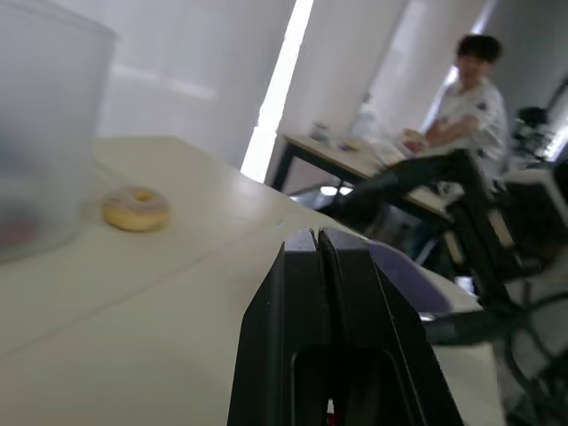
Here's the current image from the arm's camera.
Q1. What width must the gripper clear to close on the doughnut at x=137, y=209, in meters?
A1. 0.09 m

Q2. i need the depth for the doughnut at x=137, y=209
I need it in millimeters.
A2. 440 mm

